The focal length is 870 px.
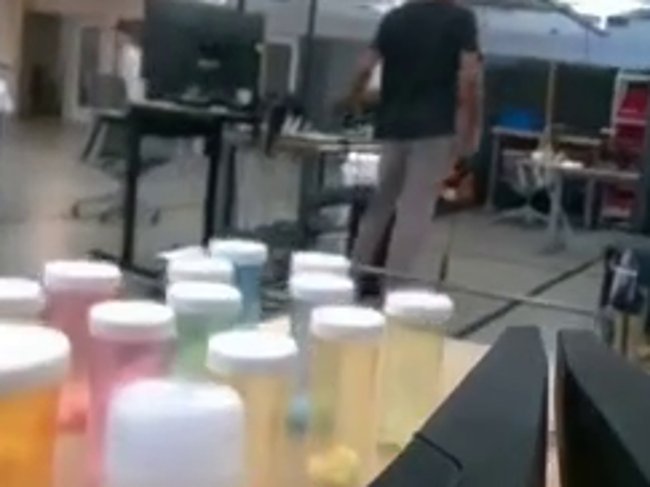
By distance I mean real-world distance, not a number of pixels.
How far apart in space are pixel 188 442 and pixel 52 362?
4.7 cm

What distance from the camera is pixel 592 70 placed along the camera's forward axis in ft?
14.767

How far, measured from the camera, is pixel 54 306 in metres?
0.360

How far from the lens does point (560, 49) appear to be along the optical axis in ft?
15.210

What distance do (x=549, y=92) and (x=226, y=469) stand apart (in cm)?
459.0

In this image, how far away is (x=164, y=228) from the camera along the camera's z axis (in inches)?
160.68

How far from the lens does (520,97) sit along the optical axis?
4610 mm

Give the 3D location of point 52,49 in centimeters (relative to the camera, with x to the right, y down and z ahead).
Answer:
(-146.8, -107.4, 503.6)

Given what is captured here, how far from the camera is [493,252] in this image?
4111 millimetres

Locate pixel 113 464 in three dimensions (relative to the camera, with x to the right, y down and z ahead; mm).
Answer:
(-53, 57, 238)

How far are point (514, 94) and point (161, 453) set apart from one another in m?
4.595

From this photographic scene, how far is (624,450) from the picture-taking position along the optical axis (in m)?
0.071

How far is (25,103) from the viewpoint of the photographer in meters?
5.102

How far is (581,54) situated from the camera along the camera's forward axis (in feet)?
15.159

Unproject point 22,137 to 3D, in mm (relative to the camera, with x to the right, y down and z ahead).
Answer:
(-1691, -612, 5283)
